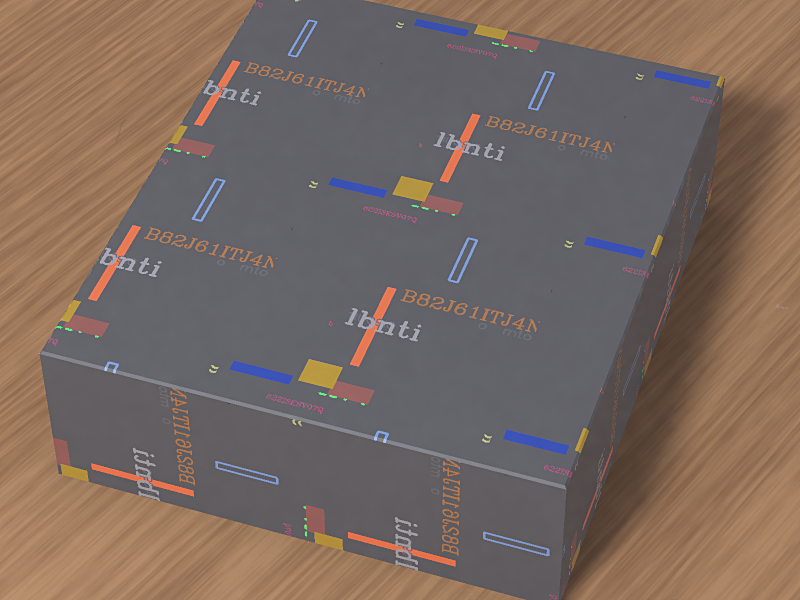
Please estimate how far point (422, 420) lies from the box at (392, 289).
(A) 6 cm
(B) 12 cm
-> A
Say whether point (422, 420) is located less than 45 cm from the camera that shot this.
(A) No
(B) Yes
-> A
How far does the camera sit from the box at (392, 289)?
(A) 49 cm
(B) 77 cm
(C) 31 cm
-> B
